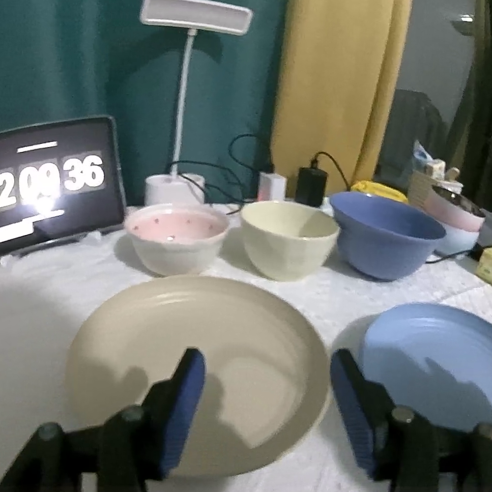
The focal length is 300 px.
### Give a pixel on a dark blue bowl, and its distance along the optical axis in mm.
column 387, row 242, 312 mm

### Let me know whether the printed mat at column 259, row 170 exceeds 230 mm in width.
not in this picture

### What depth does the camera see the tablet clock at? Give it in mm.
~309 mm

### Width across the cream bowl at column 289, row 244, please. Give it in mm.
~105 mm

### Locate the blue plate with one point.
column 429, row 352

